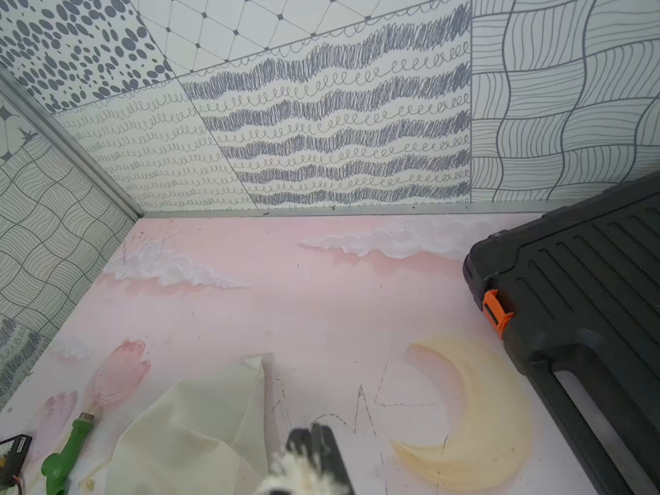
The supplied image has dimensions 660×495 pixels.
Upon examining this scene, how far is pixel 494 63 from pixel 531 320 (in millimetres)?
262

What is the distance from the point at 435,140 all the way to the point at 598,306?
0.877ft

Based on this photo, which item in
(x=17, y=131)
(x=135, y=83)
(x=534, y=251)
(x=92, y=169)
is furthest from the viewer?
(x=92, y=169)

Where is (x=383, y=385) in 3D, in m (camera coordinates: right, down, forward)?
(0.062, 0.155, 0.397)

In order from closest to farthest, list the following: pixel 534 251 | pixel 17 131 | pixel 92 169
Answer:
1. pixel 534 251
2. pixel 17 131
3. pixel 92 169

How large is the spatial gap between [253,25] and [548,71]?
0.35 m

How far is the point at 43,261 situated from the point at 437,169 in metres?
0.82

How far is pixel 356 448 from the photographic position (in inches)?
14.35

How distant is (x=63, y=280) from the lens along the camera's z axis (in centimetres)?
71.1

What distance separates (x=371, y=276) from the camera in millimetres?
496

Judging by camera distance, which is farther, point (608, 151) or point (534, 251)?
point (608, 151)

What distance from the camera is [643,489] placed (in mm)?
285

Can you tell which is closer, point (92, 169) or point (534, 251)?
point (534, 251)

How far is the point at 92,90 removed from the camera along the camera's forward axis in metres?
0.58

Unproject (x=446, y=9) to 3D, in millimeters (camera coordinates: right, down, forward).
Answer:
(119, -230, 359)

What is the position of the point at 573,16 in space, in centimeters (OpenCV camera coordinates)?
(23.2, -20.6, 34.1)

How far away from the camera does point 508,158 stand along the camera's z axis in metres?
0.47

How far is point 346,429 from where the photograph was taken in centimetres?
37.9

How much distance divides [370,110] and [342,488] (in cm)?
45.6

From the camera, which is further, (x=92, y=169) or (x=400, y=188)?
(x=92, y=169)

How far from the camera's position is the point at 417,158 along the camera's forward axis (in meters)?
0.51

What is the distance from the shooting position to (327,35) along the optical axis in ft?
1.33

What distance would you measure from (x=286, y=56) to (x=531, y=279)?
38.1 cm
